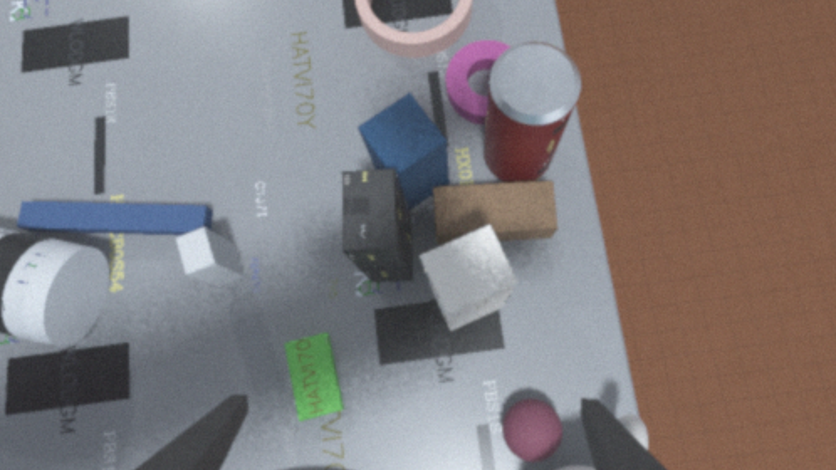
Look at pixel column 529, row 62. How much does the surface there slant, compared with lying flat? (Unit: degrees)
0
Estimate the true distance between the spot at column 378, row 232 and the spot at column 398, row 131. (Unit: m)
0.078
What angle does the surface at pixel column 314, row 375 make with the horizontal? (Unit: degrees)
0
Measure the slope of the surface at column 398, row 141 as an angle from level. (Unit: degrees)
0
